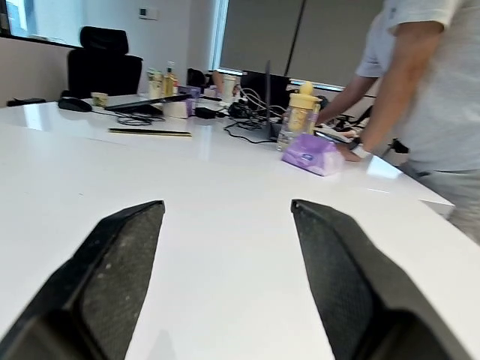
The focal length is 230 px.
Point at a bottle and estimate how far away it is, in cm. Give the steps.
Position in the image: (301, 116)
Edges: (285, 113), (313, 122)
Size in pixels = sqrt((313 - 285)**2 + (122 - 113)**2) = 29 px
True size ~ 7.5 cm
Distance from the camera = focal length * true size / size in pixels = 230 * 7.5 / 29 = 59.5 cm
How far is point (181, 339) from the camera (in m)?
0.147
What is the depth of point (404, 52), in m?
0.538
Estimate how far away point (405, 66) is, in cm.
54.7
